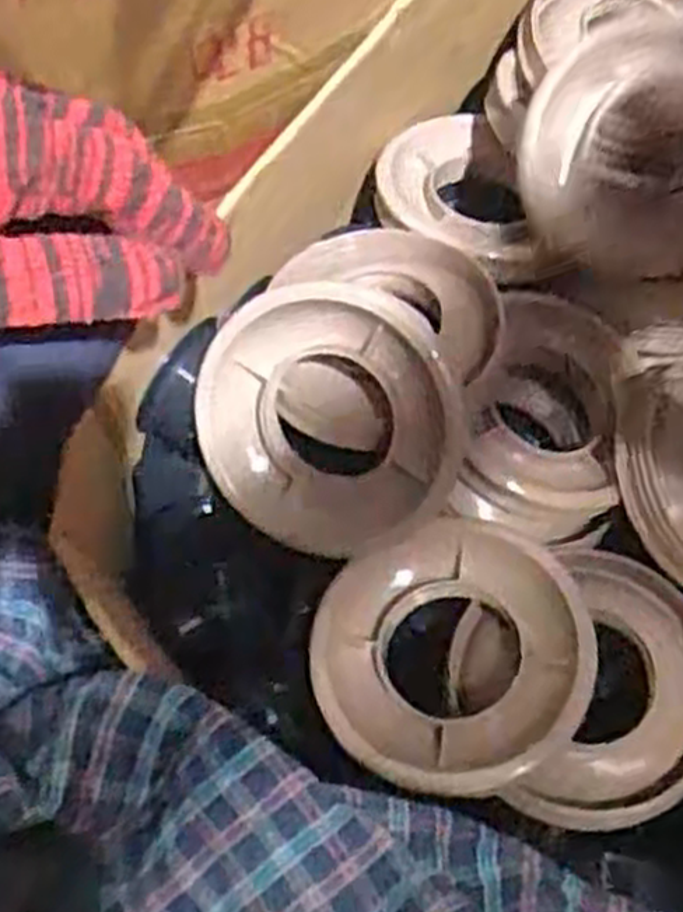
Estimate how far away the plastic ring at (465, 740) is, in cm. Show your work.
Edge pixels: (309, 658), (597, 658)
Real span: about 13.1 cm
Apparent span = 597 - 309 = 288 px
Focal length: about 1120 px
Distance = focal length * real span / apparent span = 1120 * 13.1 / 288 = 50.9 cm
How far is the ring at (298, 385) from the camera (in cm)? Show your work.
Edge pixels: (330, 281), (330, 559)
Real span: about 12.7 cm
Apparent span = 559 - 281 = 278 px
Distance = focal length * real span / apparent span = 1120 * 12.7 / 278 = 51.2 cm
